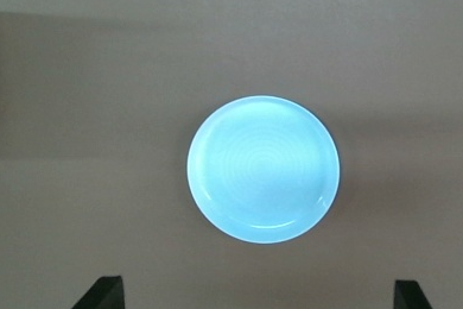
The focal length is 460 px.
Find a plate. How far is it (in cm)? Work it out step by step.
Pixel: (262, 157)
Opposite edges: (188, 169), (338, 169)
Apparent size = 338 - 188 = 150 px
Physical size ~ 18.4 cm
Depth = focal length * physical size / apparent size = 460 * 18.4 / 150 = 56.4 cm
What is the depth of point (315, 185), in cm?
56.8
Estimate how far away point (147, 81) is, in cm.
56.1
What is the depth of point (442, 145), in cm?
56.0
